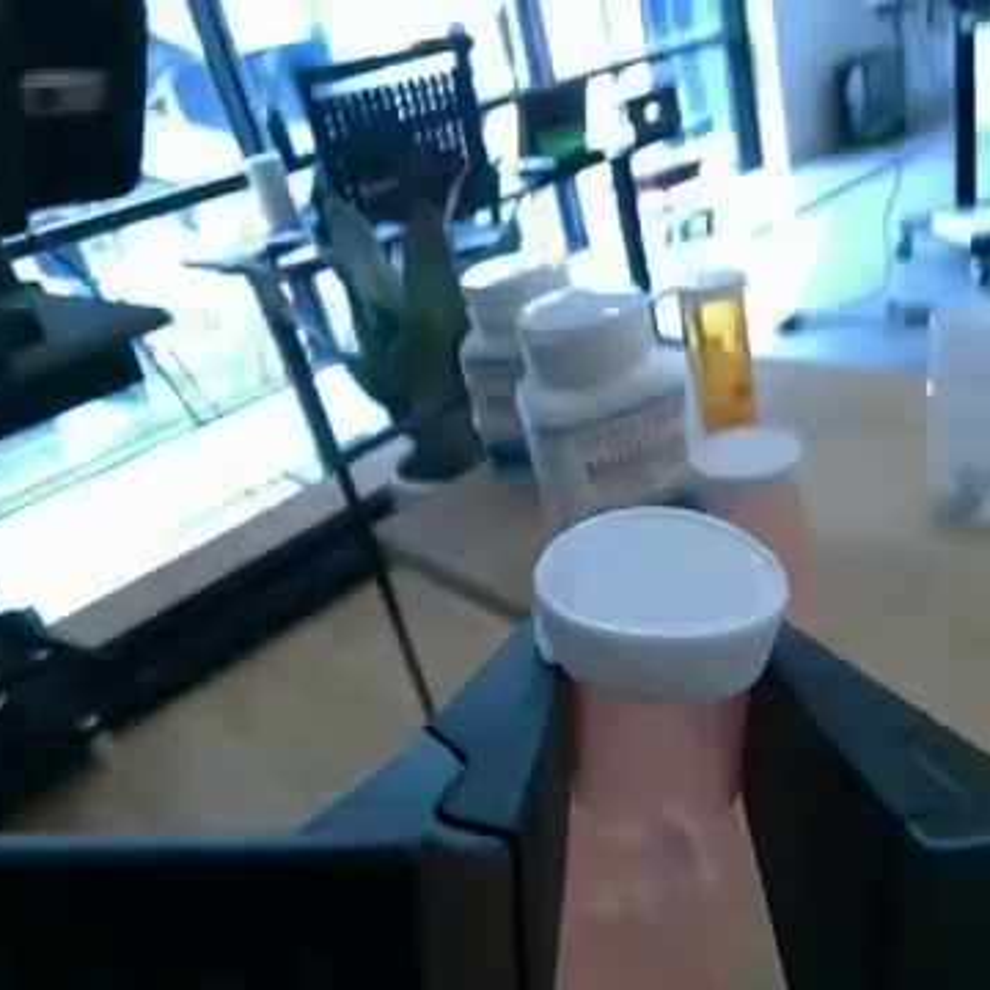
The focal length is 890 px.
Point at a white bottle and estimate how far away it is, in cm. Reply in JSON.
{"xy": [603, 386], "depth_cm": 26.2}
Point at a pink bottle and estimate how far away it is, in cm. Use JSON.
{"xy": [658, 581], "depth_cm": 9.3}
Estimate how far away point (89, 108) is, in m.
0.220
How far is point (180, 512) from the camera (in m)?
2.967
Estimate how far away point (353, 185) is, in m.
2.184
